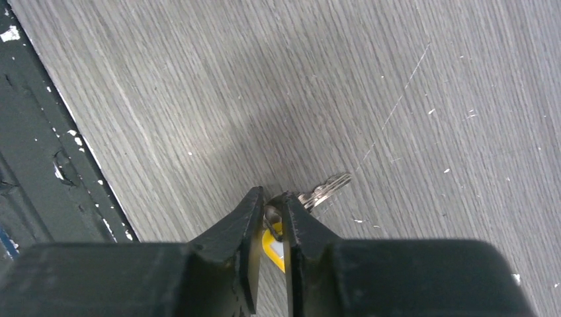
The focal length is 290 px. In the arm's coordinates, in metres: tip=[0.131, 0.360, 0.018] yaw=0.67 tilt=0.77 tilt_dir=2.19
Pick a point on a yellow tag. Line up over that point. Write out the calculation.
Yellow tag: at (273, 247)
Where the gripper would land: (270, 193)
Offset right in the picture ≈ 0.001 m
Offset up in the picture ≈ -0.028 m
Picture right, in the arm's axes = (cos(yaw), sin(yaw)) = (cos(0.67), sin(0.67)) = (0.784, 0.621)
Picture up, in the arm's axes = (-sin(yaw), cos(yaw)) = (-0.621, 0.784)
Move = offset right · picture right + offset up · picture up = 0.001 · (0.784, 0.621) + (-0.028) · (-0.621, 0.784) = (0.018, -0.021) m
Target = tip + move = (0.131, 0.360) + (0.018, -0.021) = (0.149, 0.339) m
Distance to move = √(0.018² + (-0.021)²) = 0.028 m
Lined up already (within 0.02 m)? 0.028 ≥ 0.02, so no
